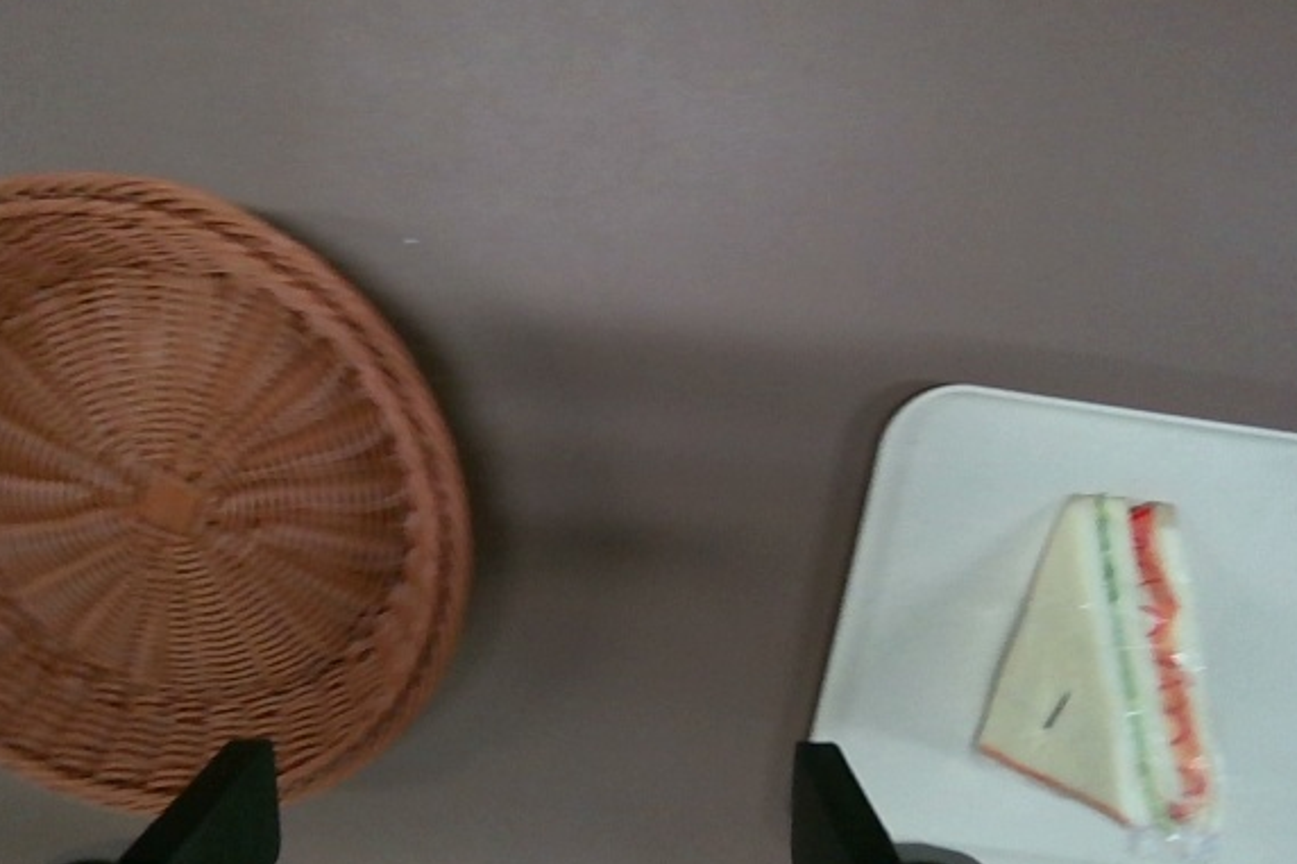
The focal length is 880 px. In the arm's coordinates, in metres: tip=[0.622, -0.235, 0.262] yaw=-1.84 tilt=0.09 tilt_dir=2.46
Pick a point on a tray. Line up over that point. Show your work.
Tray: at (896, 599)
Where the gripper would land: (598, 446)
Gap right in the picture ≈ 0.146 m
Gap up in the picture ≈ -0.077 m
Picture right, in the arm's axes = (cos(yaw), sin(yaw)) = (cos(-1.84), sin(-1.84)) = (-0.266, -0.964)
Picture up, in the arm's axes = (-sin(yaw), cos(yaw)) = (0.964, -0.266)
Move = gap right · picture right + gap up · picture up = 0.146 · (-0.266, -0.964) + (-0.077) · (0.964, -0.266) = (-0.113, -0.120) m
New position = tip + move = (0.622, -0.235) + (-0.113, -0.120) = (0.509, -0.355) m
Length of the move = √((-0.113)² + (-0.120)²) = 0.165 m
Lined up already (within 0.02 m)? 0.165 ≥ 0.02, so no
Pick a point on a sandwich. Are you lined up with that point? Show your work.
Sandwich: at (1100, 663)
Where the gripper would land: (598, 446)
Gap right in the picture ≈ 0.216 m
Gap up in the picture ≈ -0.081 m
Picture right, in the arm's axes = (cos(yaw), sin(yaw)) = (cos(-1.84), sin(-1.84)) = (-0.266, -0.964)
Picture up, in the arm's axes = (-sin(yaw), cos(yaw)) = (0.964, -0.266)
Move = gap right · picture right + gap up · picture up = 0.216 · (-0.266, -0.964) + (-0.081) · (0.964, -0.266) = (-0.136, -0.187) m
New position = tip + move = (0.622, -0.235) + (-0.136, -0.187) = (0.486, -0.422) m
Length of the move = √((-0.136)² + (-0.187)²) = 0.231 m
Lined up (within 0.02 m)? 0.231 ≥ 0.02, so no
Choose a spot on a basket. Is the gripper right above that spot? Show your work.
Basket: at (146, 484)
Where the gripper would land: (598, 446)
Gap right in the picture ≈ -0.215 m
Gap up in the picture ≈ -0.017 m
Picture right, in the arm's axes = (cos(yaw), sin(yaw)) = (cos(-1.84), sin(-1.84)) = (-0.266, -0.964)
Picture up, in the arm's axes = (-sin(yaw), cos(yaw)) = (0.964, -0.266)
Move = gap right · picture right + gap up · picture up = -0.215 · (-0.266, -0.964) + (-0.017) · (0.964, -0.266) = (0.041, 0.212) m
New position = tip + move = (0.622, -0.235) + (0.041, 0.212) = (0.663, -0.023) m
Length of the move = √(0.041² + 0.212²) = 0.216 m
Lined up (within 0.02 m)? 0.216 ≥ 0.02, so no
